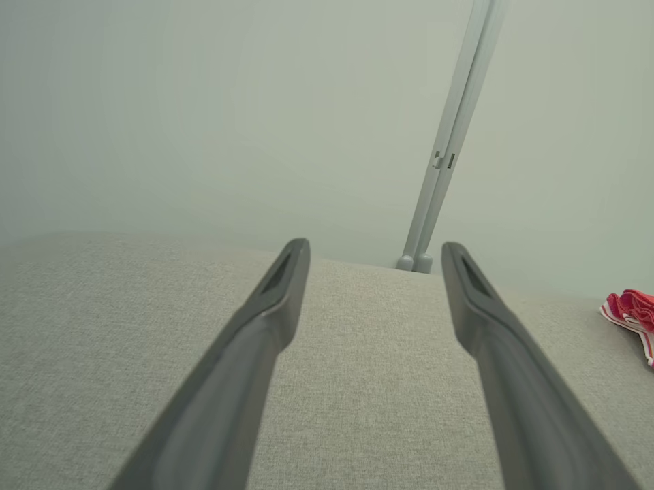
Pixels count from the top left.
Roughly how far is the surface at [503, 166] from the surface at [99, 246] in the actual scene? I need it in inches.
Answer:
approximately 29 inches
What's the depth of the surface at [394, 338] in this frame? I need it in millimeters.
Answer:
approximately 322 millimeters
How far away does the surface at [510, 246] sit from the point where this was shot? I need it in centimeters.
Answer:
approximately 78 centimeters
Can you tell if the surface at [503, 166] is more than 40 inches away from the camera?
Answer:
no
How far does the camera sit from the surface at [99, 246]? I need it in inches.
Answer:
approximately 16 inches
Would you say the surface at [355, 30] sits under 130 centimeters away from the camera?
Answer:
yes
